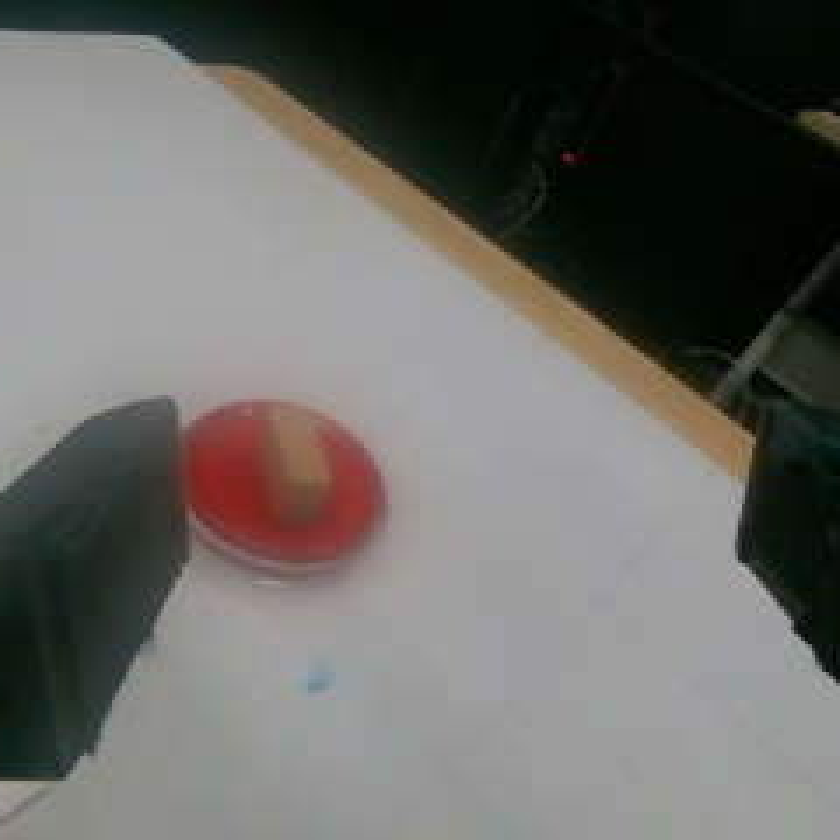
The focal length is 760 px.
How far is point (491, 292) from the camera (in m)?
0.47
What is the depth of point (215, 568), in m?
0.25
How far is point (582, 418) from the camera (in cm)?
40.2
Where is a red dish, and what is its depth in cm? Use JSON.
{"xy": [285, 551], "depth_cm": 24.9}
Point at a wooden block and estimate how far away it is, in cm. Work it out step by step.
Pixel: (295, 460)
Opposite edges: (297, 407), (297, 523)
Size in pixels = 523 - 407 = 116 px
True size: about 4.0 cm
Distance = focal length * true size / size in pixels = 760 * 4.0 / 116 = 26.2 cm
